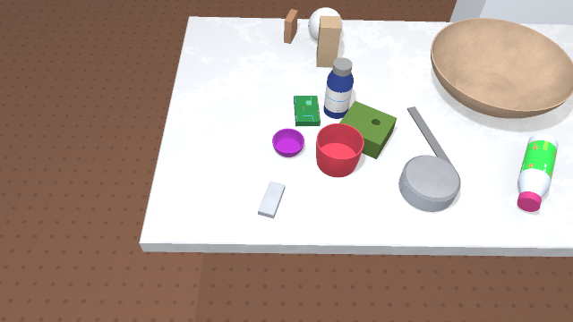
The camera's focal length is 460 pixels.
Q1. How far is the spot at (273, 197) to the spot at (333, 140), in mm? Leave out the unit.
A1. 144

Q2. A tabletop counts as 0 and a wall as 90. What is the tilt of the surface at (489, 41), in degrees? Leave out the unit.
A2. 48

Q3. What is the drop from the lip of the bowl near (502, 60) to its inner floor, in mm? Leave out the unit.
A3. 70

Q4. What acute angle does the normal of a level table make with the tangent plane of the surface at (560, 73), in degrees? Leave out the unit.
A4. 33

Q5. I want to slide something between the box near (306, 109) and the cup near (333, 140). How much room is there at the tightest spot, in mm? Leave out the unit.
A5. 45

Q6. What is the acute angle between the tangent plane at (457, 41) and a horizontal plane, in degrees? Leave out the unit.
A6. 50

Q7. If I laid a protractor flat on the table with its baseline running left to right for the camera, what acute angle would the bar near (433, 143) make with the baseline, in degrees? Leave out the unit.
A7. 74

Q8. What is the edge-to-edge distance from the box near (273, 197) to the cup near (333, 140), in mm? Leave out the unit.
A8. 64

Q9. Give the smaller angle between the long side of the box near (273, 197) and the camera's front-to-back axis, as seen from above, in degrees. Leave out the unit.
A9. 15

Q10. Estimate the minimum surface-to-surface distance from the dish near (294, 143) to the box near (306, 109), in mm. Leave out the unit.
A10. 23

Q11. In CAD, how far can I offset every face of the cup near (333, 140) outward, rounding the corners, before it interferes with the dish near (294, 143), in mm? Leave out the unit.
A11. 21

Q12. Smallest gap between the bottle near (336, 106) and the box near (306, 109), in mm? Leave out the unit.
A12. 10

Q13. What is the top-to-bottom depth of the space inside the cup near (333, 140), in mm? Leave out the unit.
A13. 42

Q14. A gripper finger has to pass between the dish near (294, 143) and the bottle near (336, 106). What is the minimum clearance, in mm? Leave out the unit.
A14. 74

